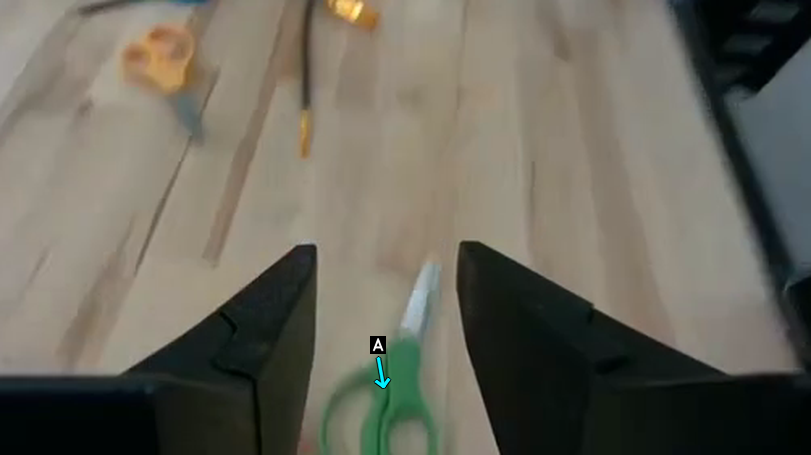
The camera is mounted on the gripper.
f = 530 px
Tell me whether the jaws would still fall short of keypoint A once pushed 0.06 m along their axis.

yes

